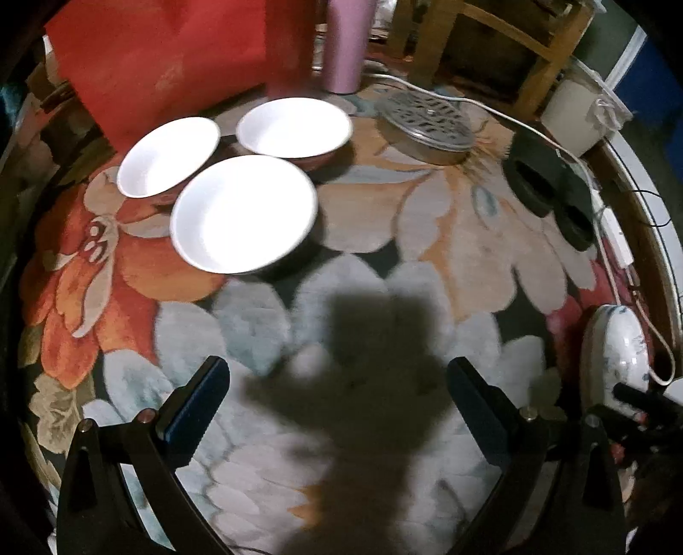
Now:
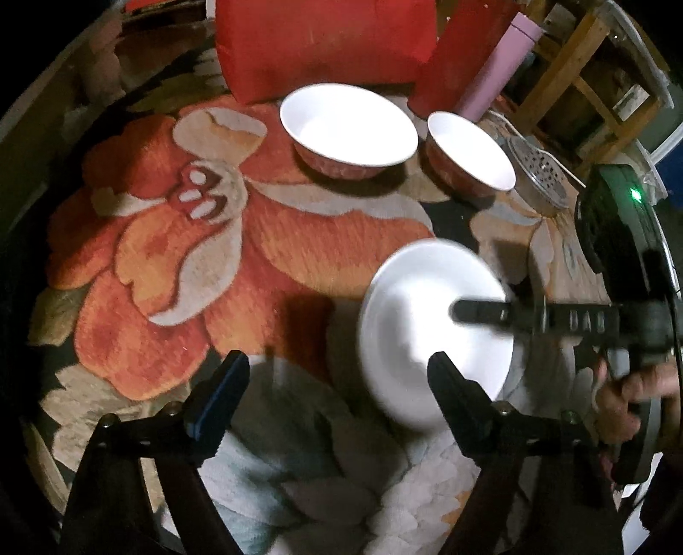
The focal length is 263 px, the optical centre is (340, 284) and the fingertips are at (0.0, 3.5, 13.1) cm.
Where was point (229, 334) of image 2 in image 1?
[106, 337]
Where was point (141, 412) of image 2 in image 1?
[72, 397]
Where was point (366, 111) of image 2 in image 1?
[179, 139]
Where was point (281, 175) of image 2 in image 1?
[139, 212]
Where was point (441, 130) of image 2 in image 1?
[253, 124]
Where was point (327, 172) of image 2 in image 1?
[163, 201]
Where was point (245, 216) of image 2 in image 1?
[115, 253]
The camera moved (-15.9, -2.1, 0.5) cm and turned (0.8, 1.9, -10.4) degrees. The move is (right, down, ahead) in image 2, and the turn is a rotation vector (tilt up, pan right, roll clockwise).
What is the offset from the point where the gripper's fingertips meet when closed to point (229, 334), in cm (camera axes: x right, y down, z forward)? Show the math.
In image 1: (106, 337)
Lens distortion: too large to triangulate
Depth ≈ 15.6 cm
Right of the camera ≈ -7.1 cm
Down from the camera ≈ 3.2 cm
From the fingertips = (right, down, depth) - fingertips = (-7.1, 3.2, 15.6) - (0.0, 3.5, 13.1) = (-7.1, -0.3, 2.5) cm
Between the fingers? no
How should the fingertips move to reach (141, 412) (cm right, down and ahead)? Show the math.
In image 1: (72, 397)
Lens distortion: too large to triangulate
Depth ≈ 12.2 cm
Right of the camera ≈ -13.3 cm
Down from the camera ≈ 8.5 cm
From the fingertips = (right, down, depth) - fingertips = (-13.3, 8.5, 12.2) - (0.0, 3.5, 13.1) = (-13.3, 5.0, -0.9) cm
Between the fingers? no
